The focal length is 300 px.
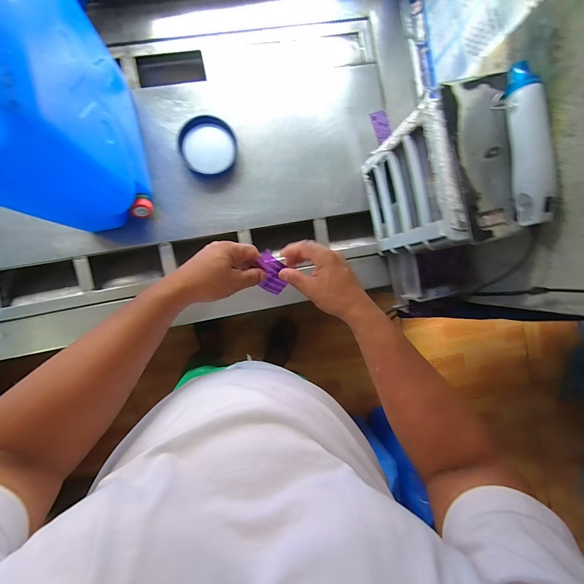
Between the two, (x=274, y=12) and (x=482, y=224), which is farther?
(x=274, y=12)

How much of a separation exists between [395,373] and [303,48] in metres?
0.699

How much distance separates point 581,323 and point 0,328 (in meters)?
1.900

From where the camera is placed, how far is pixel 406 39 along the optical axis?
2.184ft

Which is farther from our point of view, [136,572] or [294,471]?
[294,471]

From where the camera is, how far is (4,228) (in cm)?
58.8

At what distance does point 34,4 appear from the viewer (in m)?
0.313

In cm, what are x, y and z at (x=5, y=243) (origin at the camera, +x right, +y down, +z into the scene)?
(-57.6, -9.7, 59.2)

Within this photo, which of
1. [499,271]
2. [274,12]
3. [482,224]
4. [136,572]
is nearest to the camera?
[136,572]

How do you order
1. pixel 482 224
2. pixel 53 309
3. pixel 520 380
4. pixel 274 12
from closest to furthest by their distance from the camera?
pixel 482 224, pixel 53 309, pixel 274 12, pixel 520 380

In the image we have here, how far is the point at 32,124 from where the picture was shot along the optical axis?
0.288 meters

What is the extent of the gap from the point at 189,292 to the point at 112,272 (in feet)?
1.408

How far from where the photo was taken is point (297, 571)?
168mm

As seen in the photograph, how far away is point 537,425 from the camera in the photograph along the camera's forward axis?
1255 millimetres

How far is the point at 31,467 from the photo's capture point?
246 mm

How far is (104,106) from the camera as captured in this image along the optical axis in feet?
1.409

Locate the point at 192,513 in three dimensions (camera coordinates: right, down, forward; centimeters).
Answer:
(-6.3, 14.2, 18.9)

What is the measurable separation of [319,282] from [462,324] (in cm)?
112.0

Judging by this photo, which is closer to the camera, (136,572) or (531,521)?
(136,572)

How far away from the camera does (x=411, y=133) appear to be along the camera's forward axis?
1.568 ft

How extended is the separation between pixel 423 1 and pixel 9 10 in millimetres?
752

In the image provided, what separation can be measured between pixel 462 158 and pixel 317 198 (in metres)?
0.299

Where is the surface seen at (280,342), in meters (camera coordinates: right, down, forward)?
(-0.045, 0.206, 1.192)
